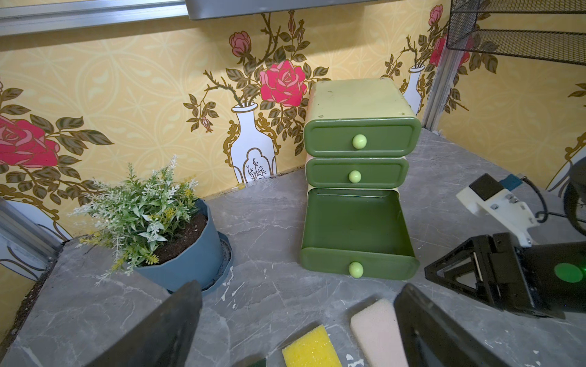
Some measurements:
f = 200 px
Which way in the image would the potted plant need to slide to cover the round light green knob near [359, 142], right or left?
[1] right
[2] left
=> 1
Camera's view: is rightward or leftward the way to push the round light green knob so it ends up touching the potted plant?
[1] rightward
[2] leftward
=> 2
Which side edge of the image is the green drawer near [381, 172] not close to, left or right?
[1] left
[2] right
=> 1
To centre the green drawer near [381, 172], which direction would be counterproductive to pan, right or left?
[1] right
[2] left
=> 2
